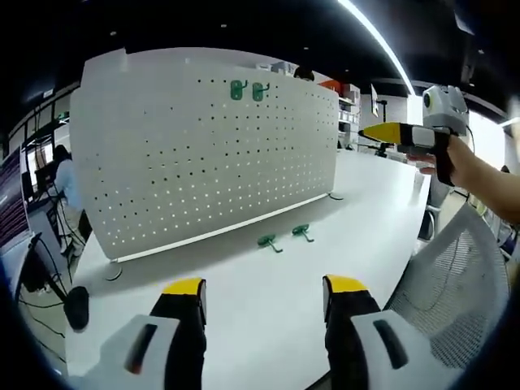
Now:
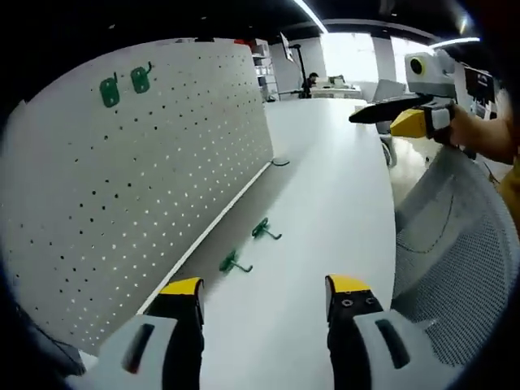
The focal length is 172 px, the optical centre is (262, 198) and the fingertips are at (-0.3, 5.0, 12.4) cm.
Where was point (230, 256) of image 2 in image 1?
[270, 238]
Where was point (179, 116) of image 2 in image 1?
[275, 128]
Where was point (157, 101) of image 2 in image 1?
[264, 111]
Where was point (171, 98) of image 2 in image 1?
[273, 113]
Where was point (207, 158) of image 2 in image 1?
[283, 166]
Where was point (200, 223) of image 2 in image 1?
[258, 209]
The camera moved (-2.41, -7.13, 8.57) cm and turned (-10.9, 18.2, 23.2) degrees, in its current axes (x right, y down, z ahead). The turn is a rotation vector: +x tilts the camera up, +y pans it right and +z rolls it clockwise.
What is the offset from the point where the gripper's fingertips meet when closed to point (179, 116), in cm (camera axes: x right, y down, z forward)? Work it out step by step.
Match in image 1: (275, 128)
Lens distortion: too large to triangulate
Estimated depth ≈ 23.7 cm
Right of the camera ≈ -13.6 cm
Down from the camera ≈ -13.6 cm
From the fingertips = (right, down, depth) - fingertips = (-13.6, -13.6, 23.7) - (-0.3, 5.0, 12.4) = (-13.3, -18.6, 11.3) cm
Would closing now pinch that exact spot? no
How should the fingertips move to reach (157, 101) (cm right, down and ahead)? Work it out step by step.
Match in image 1: (264, 111)
Lens distortion: too large to triangulate
Estimated depth ≈ 19.2 cm
Right of the camera ≈ -15.9 cm
Down from the camera ≈ -14.7 cm
From the fingertips = (right, down, depth) - fingertips = (-15.9, -14.7, 19.2) - (-0.3, 5.0, 12.4) = (-15.6, -19.7, 6.8) cm
Would closing now pinch that exact spot? no
